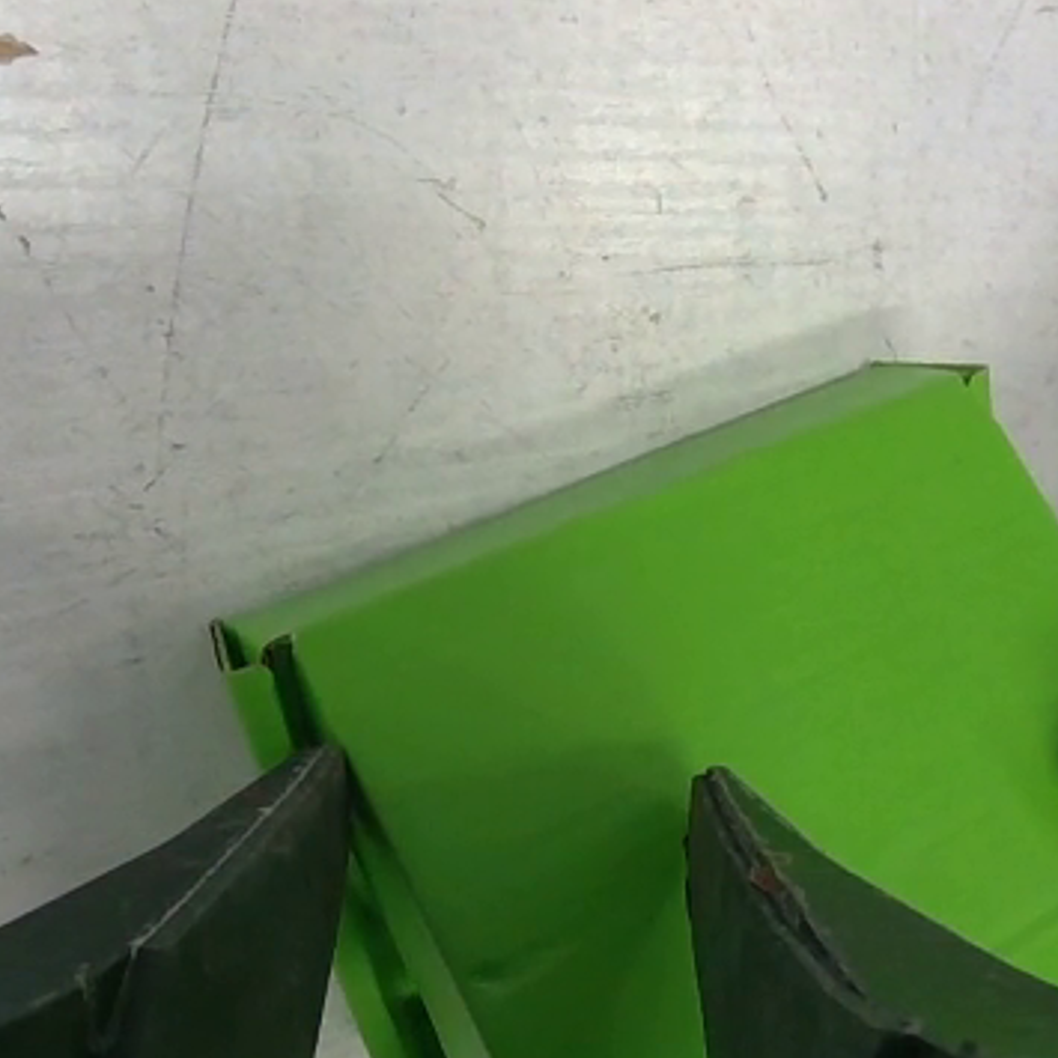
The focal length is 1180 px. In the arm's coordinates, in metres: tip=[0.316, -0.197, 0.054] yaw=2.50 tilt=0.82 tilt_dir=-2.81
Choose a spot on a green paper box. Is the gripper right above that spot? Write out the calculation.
Green paper box: at (830, 600)
Where the gripper would land: (514, 786)
Offset right in the image: about 0.051 m
Offset up in the image: about 0.020 m
Image right, in the arm's axes = (cos(yaw), sin(yaw)) = (cos(2.50), sin(2.50)) = (-0.801, 0.598)
Image up, in the arm's axes = (-sin(yaw), cos(yaw)) = (-0.598, -0.801)
Move = offset right * image right + offset up * image up = 0.051 * (-0.801, 0.598) + 0.020 * (-0.598, -0.801) = (-0.053, 0.014) m
New position = tip + move = (0.316, -0.197) + (-0.053, 0.014) = (0.263, -0.183) m
Distance to move = sqrt((-0.053)^2 + 0.014^2) = 0.055 m
Lined up (within 0.02 m)? 0.055 >= 0.02, so no
